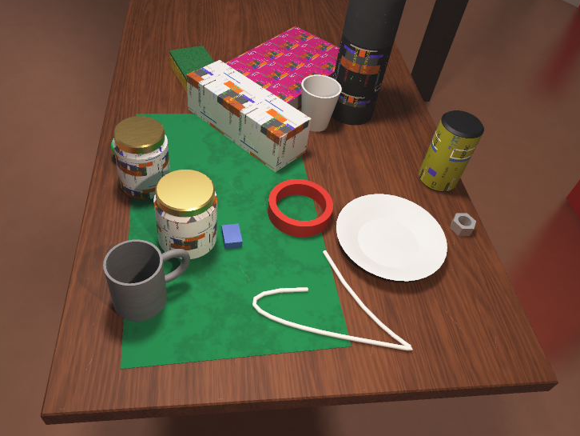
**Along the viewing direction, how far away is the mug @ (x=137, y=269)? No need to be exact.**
25 inches

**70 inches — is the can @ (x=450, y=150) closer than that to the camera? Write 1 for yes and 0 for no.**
1

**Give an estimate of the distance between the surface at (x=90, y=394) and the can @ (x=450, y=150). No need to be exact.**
23 inches

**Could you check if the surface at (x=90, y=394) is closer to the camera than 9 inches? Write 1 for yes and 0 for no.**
0

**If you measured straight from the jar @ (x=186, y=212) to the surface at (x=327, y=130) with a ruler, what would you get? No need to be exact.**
15 inches

